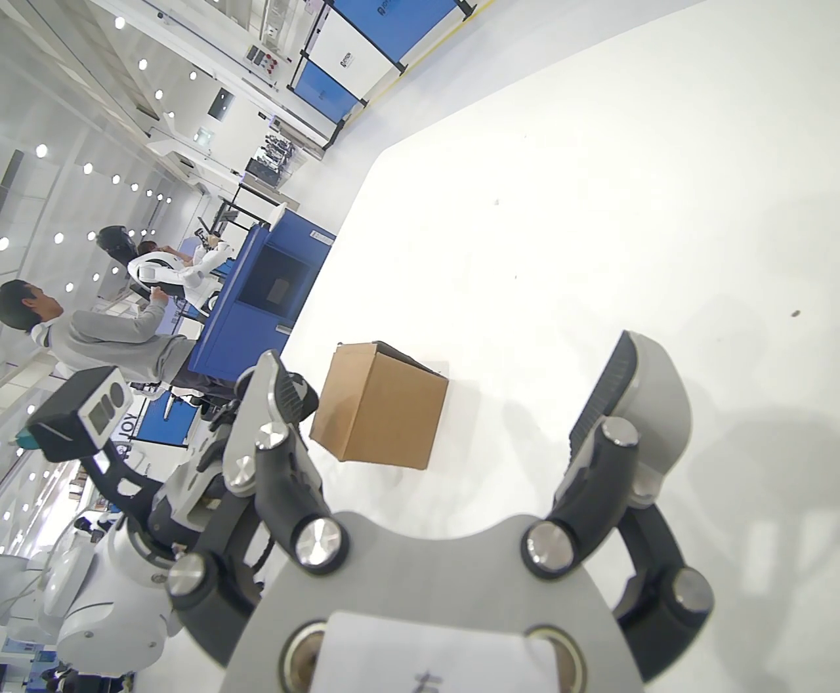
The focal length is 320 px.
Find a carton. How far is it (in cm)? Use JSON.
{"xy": [384, 407], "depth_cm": 24.1}
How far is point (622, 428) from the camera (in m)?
0.078
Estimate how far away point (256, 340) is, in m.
1.283
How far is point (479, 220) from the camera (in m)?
0.341
